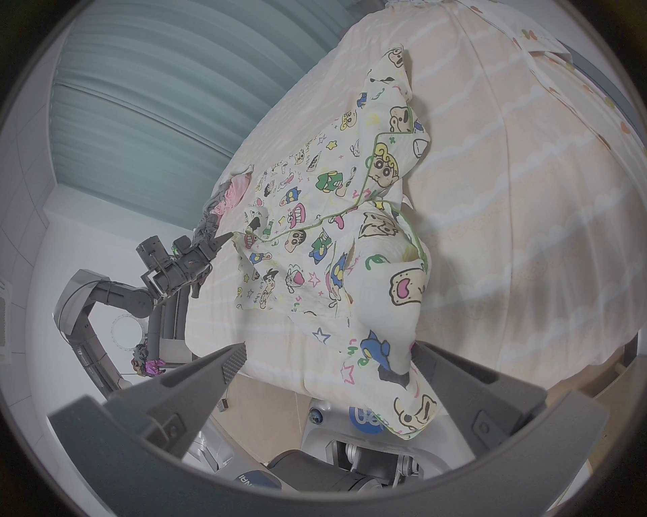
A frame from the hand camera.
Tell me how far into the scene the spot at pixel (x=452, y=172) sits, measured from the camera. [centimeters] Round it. 15 centimeters.
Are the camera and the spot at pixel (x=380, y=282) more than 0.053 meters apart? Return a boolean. True
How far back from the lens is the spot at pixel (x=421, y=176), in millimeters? 178 millimeters.
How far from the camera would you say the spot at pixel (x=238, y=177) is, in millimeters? 626 millimeters.
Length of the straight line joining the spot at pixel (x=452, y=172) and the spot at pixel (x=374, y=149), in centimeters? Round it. 9 centimeters.
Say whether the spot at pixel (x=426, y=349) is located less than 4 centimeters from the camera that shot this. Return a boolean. False
